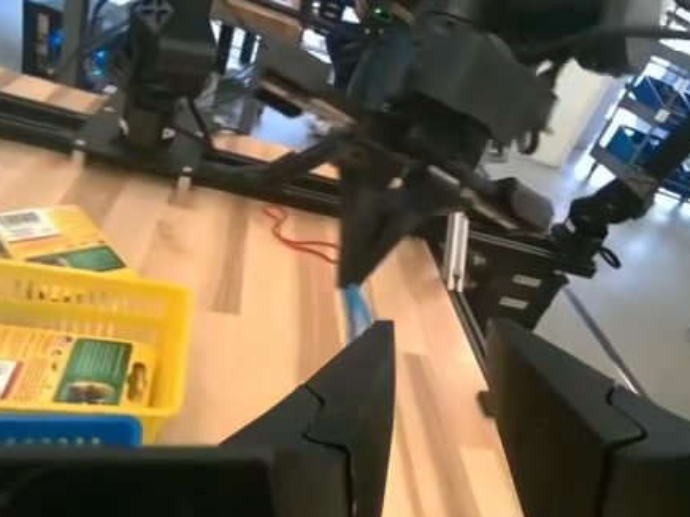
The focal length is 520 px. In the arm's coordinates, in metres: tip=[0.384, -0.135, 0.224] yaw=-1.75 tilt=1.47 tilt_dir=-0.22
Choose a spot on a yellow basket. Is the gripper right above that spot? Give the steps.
Yellow basket: pixel (3, 292)
Where the gripper would land: below the image
Error right in the image ≈ -0.210 m
Error up in the image ≈ 0.188 m
Image right, in the arm's axes = (cos(yaw), sin(yaw)) = (cos(-1.75), sin(-1.75)) = (-0.178, -0.984)
Image up, in the arm's axes = (-sin(yaw), cos(yaw)) = (0.984, -0.178)
Move = error right · image right + error up · image up = -0.210 · (-0.178, -0.984) + 0.188 · (0.984, -0.178) = (0.222, 0.173) m
Goal = tip + move = (0.384, -0.135) + (0.222, 0.173) = (0.606, 0.038) m
Distance to move = √(0.222² + 0.173²) = 0.281 m
Lined up (within 0.02 m)? 0.281 ≥ 0.02, so no
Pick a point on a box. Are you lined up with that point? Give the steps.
Box: pixel (49, 237)
Where the gripper would land: below the image
Error right in the image ≈ -0.242 m
Error up in the image ≈ 0.293 m
Image right, in the arm's axes = (cos(yaw), sin(yaw)) = (cos(-1.75), sin(-1.75)) = (-0.178, -0.984)
Image up, in the arm's axes = (-sin(yaw), cos(yaw)) = (0.984, -0.178)
Move = error right · image right + error up · image up = -0.242 · (-0.178, -0.984) + 0.293 · (0.984, -0.178) = (0.331, 0.186) m
Goal = tip + move = (0.384, -0.135) + (0.331, 0.186) = (0.715, 0.051) m
Distance to move = √(0.331² + 0.186²) = 0.380 m
Lined up (within 0.02 m)? 0.380 ≥ 0.02, so no
